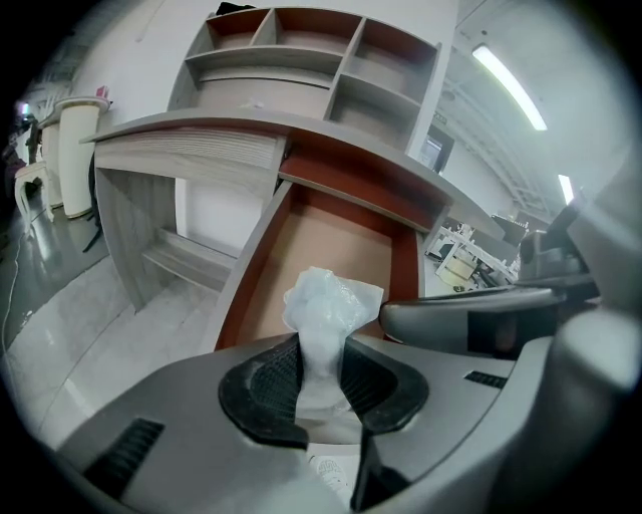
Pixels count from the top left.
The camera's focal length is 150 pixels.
What's the depth to the crumpled white tissue?
about 3.6 inches
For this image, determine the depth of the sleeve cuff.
not found
